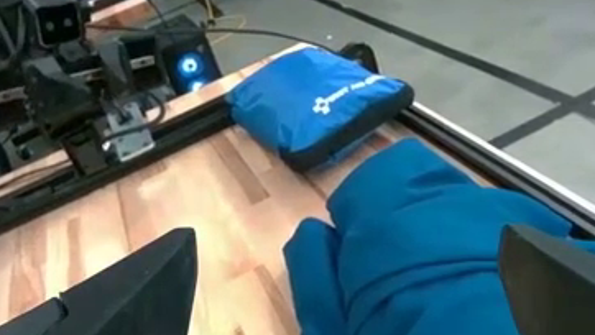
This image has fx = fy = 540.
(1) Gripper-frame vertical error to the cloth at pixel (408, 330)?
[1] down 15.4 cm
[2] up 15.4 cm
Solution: 1
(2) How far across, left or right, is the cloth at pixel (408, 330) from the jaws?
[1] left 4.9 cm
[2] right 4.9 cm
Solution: 2
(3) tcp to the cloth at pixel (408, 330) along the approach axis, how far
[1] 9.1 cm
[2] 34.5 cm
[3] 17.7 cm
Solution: 3
